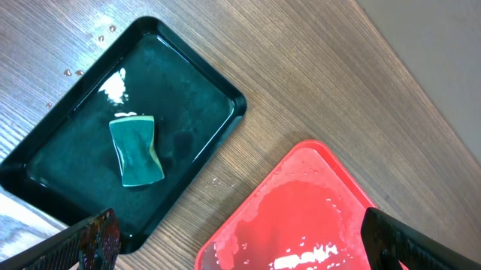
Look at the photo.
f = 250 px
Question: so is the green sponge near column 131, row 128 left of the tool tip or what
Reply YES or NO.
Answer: YES

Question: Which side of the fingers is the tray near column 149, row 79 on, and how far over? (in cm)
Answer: 13.1 cm to the left

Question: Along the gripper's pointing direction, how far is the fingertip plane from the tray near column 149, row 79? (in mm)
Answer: 275 mm

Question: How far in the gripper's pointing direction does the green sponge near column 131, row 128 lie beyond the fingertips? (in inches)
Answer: 8.4 in

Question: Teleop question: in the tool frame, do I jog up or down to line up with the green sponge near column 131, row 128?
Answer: down

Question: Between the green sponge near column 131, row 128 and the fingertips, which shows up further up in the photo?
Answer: the green sponge near column 131, row 128

